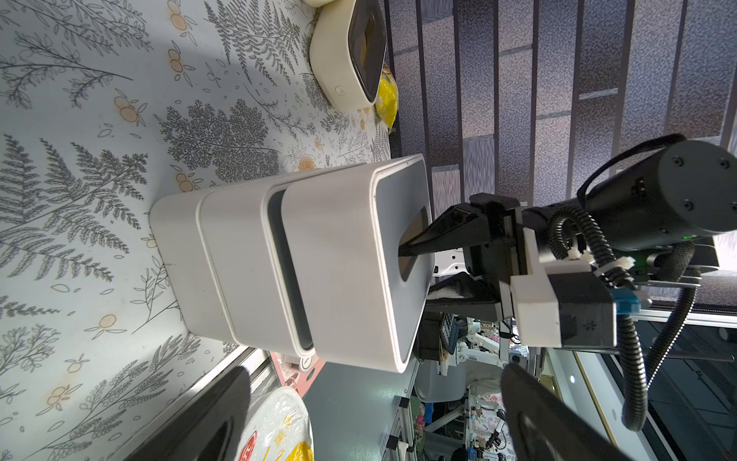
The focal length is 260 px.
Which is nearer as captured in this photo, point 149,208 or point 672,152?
point 672,152

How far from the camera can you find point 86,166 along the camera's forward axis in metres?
0.170

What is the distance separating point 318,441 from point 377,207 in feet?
1.376

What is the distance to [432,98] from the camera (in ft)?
2.373

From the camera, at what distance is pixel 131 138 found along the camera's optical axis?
0.192m

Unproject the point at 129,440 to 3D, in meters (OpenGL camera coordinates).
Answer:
(-0.177, -0.144, -0.188)

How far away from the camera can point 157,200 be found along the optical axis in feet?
0.678

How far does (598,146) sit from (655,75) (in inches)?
6.02

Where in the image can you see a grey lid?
(402, 191)

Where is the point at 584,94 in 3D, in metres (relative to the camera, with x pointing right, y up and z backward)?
(0.493, 0.294, -0.602)

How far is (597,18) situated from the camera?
1.836ft

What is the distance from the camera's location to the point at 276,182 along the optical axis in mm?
173

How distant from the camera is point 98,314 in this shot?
174 millimetres

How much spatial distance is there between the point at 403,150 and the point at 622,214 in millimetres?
644

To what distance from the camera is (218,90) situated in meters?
0.256

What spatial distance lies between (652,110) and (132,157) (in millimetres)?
899

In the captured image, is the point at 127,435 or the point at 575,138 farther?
the point at 575,138
